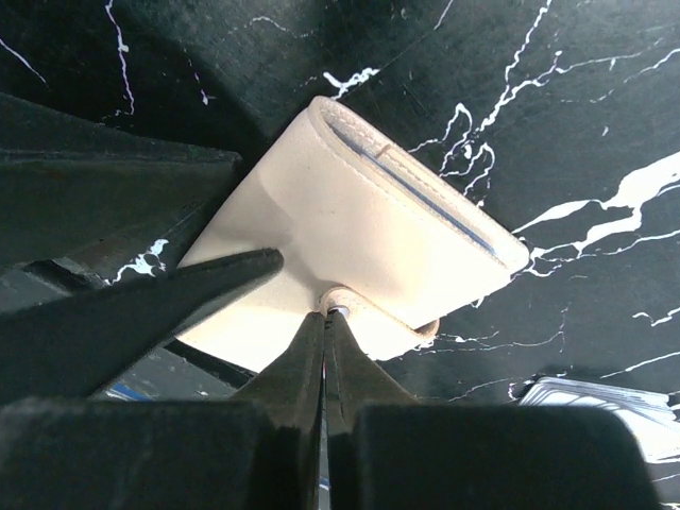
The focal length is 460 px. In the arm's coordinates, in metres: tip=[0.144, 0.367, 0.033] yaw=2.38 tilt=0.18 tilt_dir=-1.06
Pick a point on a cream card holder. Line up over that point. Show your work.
Cream card holder: at (396, 254)
Where the gripper would land: (333, 274)
Offset right in the picture ≈ 0.020 m
Offset up in the picture ≈ 0.027 m
Picture right, in the arm's axes = (cos(yaw), sin(yaw)) = (cos(2.38), sin(2.38)) = (-0.724, 0.690)
Picture up, in the arm's axes = (-sin(yaw), cos(yaw)) = (-0.690, -0.724)
Move = offset right * picture right + offset up * picture up = 0.020 * (-0.724, 0.690) + 0.027 * (-0.690, -0.724) = (-0.033, -0.006) m
Goal = tip + move = (0.144, 0.367) + (-0.033, -0.006) = (0.111, 0.361) m
Distance to move = sqrt((-0.033)^2 + (-0.006)^2) = 0.034 m
Lined up before moving (within 0.02 m)? 0.034 >= 0.02, so no
